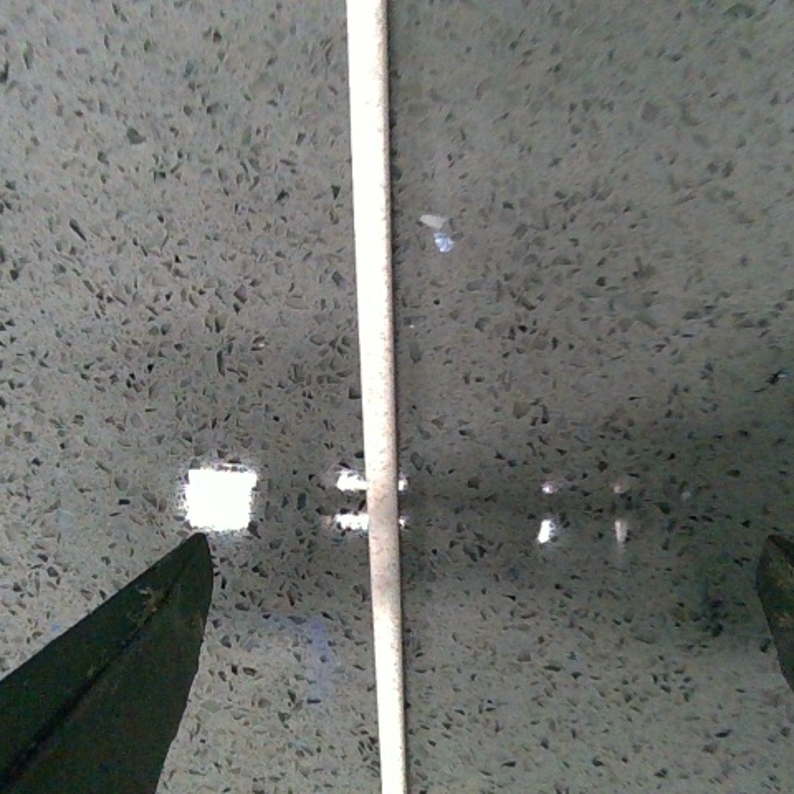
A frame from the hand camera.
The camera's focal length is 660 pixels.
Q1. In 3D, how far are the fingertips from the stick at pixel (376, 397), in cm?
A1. 3.5 cm

